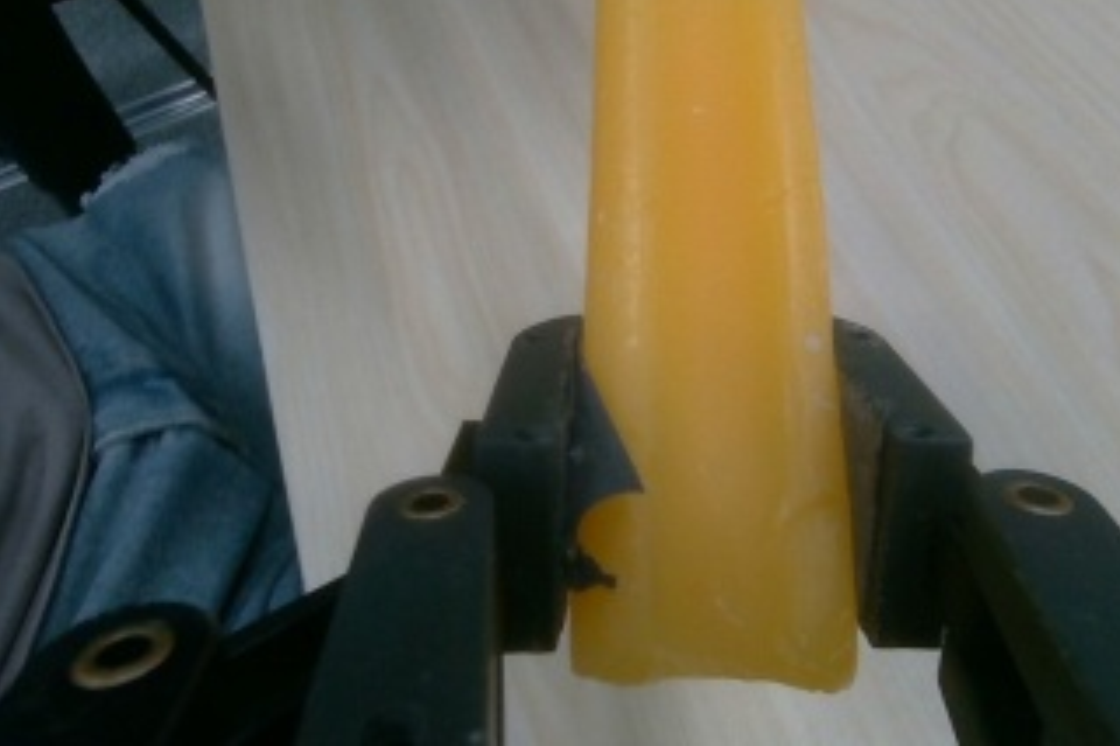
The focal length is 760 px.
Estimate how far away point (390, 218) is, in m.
0.275
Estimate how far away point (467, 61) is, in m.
0.310
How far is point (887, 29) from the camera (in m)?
0.296
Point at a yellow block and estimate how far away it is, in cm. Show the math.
Location: (708, 344)
Endpoints: (586, 299), (827, 299)
Size in the image = 827 - 586 = 241 px
Actual size ≈ 2.8 cm
Distance = focal length * actual size / size in the image = 760 * 2.8 / 241 = 8.8 cm
